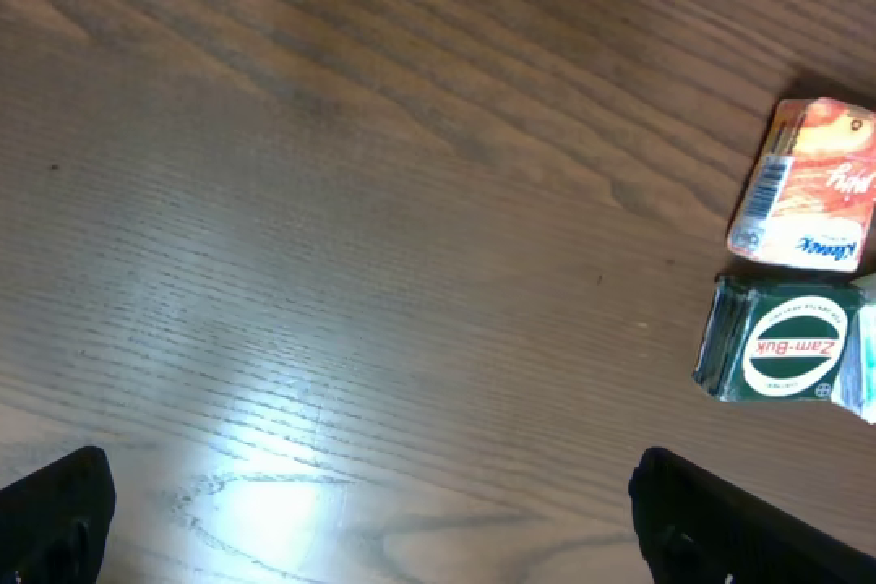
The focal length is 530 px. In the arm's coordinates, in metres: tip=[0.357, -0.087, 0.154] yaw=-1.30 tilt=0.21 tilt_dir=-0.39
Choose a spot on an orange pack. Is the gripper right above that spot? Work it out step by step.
Orange pack: pixel (802, 221)
Spot straight below the gripper: (321, 264)
Offset right in the picture: about 0.219 m
Offset up in the picture: about 0.023 m
Picture right, in the arm's axes = (cos(yaw), sin(yaw)) = (cos(-1.30), sin(-1.30)) = (0.267, -0.964)
Picture up, in the arm's axes = (-sin(yaw), cos(yaw)) = (0.964, 0.267)
Move = offset right * picture right + offset up * picture up = 0.219 * (0.267, -0.964) + 0.023 * (0.964, 0.267) = (0.081, -0.205) m
New position = tip + move = (0.357, -0.087) + (0.081, -0.205) = (0.438, -0.292) m
Length of the move = sqrt(0.081^2 + (-0.205)^2) = 0.220 m
Lined up (within 0.02 m)? 0.220 >= 0.02, so no
